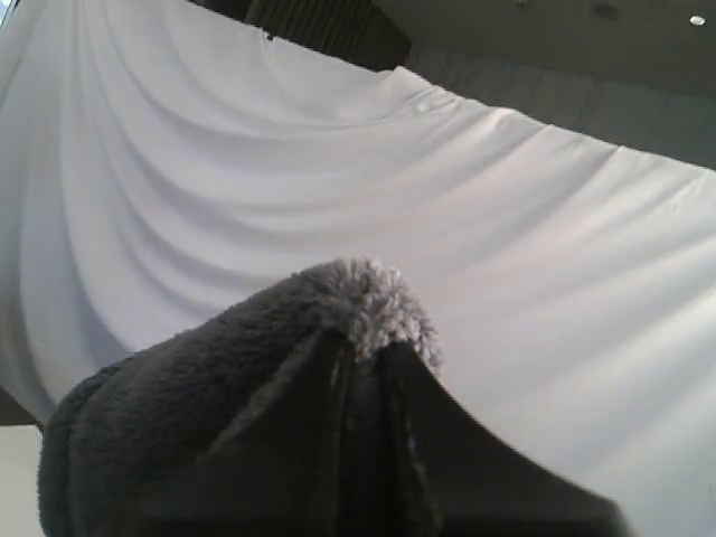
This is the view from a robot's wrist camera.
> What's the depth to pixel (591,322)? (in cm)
94.9 centimetres
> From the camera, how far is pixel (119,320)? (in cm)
159.3 centimetres
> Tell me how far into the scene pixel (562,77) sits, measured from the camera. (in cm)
514.9 centimetres
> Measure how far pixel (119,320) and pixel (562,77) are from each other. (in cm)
473.9 centimetres
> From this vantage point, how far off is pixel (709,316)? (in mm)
877 millimetres
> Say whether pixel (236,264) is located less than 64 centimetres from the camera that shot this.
no
